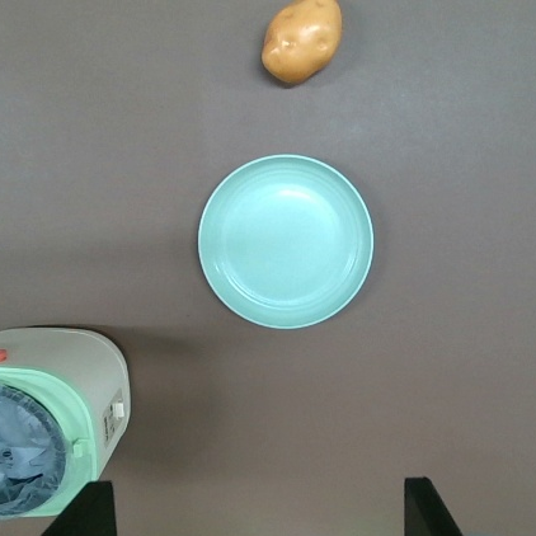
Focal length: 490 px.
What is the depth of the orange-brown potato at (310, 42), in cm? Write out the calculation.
Physical span: about 7.4 cm
Edge pixels: (264, 42), (338, 42)
Span in pixels = 338 - 264 = 74 px
Depth = focal length * physical span / span in pixels = 490 * 7.4 / 74 = 49.0 cm
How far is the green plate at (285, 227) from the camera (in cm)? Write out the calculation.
Physical span: about 20.1 cm
Edge pixels: (198, 241), (372, 241)
Span in pixels = 372 - 198 = 174 px
Depth = focal length * physical span / span in pixels = 490 * 20.1 / 174 = 56.6 cm
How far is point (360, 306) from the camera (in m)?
0.61
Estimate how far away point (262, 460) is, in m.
0.66
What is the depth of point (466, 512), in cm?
69.0
